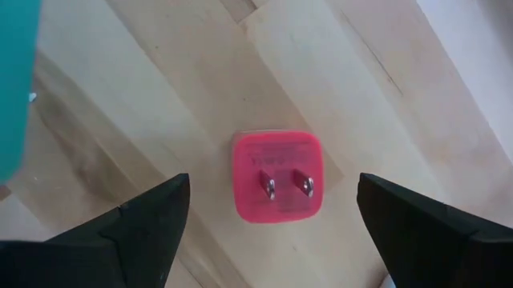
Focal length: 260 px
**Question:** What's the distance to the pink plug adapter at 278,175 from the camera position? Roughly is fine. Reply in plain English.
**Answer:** Relative to the camera, the pink plug adapter at 278,175 sits at a depth of 10 centimetres.

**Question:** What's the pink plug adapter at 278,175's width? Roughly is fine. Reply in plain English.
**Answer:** The breadth of the pink plug adapter at 278,175 is about 3 centimetres.

